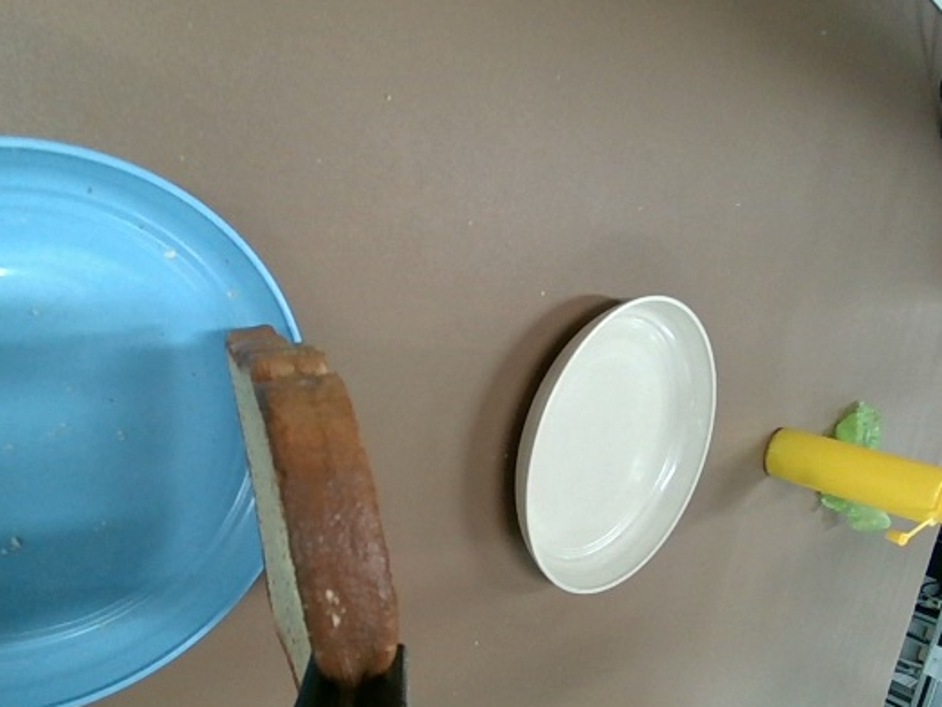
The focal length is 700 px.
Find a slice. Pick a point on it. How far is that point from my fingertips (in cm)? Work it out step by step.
Where the fingertips would meet: at (357, 685), depth ≈ 16.4 cm
Slice: at (325, 549), depth ≈ 13.5 cm
Forward = object depth − fingertip depth = 13.5 − 16.4 = -2.9 cm
Right of the fingertips ≈ -0.4 cm
Down from the fingertips ≈ -3.7 cm
Total distance = √(forward² + right² + down²) = √((-2.9)² + (-0.4)² + (-3.7)²) = 4.7 cm
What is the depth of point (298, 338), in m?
0.292
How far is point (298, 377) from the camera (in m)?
0.155
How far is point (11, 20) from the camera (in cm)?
21.9
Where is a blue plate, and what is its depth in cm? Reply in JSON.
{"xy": [36, 511], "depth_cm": 25.1}
